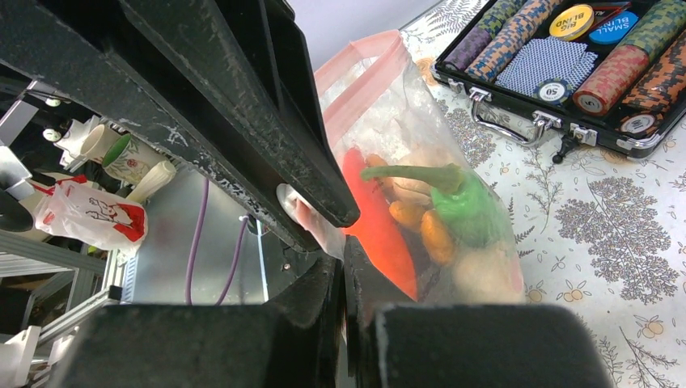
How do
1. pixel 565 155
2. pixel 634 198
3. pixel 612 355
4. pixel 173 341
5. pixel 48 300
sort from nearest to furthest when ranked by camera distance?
pixel 173 341
pixel 612 355
pixel 634 198
pixel 565 155
pixel 48 300

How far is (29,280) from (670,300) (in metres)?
3.042

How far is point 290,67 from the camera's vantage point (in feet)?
0.414

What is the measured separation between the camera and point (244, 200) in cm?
10.0

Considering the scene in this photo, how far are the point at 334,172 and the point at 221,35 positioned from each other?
0.157ft

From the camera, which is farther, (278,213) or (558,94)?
(558,94)

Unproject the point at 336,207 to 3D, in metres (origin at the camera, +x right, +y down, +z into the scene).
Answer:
(-0.003, 0.003, 0.104)

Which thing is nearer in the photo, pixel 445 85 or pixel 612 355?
pixel 612 355

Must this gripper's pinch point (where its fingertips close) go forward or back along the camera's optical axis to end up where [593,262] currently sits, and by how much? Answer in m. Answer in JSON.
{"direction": "forward", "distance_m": 0.198}

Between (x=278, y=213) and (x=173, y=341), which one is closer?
(x=173, y=341)

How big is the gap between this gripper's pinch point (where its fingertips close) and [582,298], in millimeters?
310

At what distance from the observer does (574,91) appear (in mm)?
413

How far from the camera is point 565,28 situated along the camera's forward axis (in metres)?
0.455

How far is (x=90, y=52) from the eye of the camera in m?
0.079

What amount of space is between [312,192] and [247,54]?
48 mm

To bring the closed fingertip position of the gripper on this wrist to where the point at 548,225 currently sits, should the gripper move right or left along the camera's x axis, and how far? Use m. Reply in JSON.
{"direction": "right", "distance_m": 0.223}

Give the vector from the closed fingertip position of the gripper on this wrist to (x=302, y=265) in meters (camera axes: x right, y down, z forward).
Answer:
(-0.064, 0.083, 0.375)

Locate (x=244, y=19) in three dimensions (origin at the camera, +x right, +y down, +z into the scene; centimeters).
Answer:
(-3.2, -5.6, 11.0)

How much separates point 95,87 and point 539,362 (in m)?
0.102

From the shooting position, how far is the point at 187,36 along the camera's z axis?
0.260 feet

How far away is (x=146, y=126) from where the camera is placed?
89mm

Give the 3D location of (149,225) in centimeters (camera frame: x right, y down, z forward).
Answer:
(-45.9, 6.3, 81.0)

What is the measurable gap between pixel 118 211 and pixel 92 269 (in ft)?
5.988

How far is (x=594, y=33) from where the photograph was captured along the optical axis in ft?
1.450

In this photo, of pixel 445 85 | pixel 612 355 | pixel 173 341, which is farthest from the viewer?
pixel 445 85

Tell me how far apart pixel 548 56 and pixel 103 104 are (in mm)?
505

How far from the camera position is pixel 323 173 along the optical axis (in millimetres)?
100
